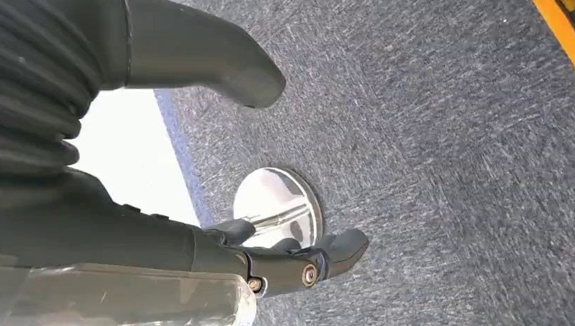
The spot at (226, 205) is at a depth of 105.3 centimetres.
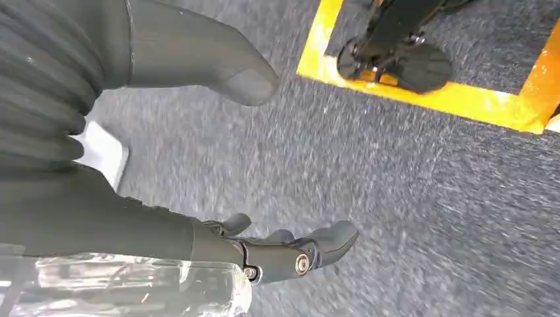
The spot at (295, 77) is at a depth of 74.3 centimetres.
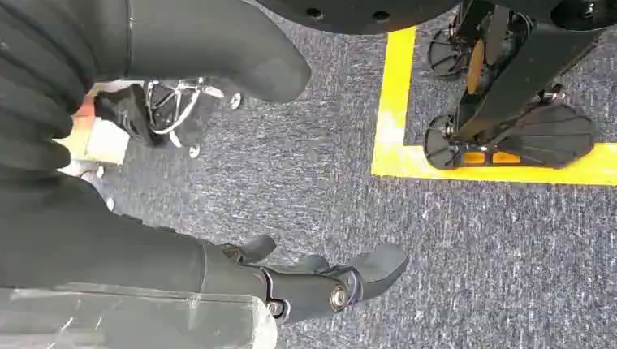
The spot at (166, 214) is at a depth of 104.2 centimetres.
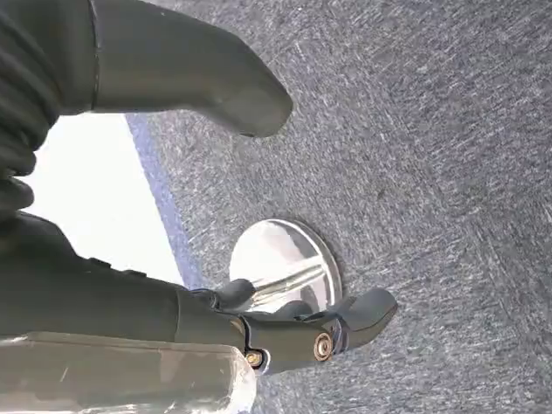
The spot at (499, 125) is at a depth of 58.7 centimetres.
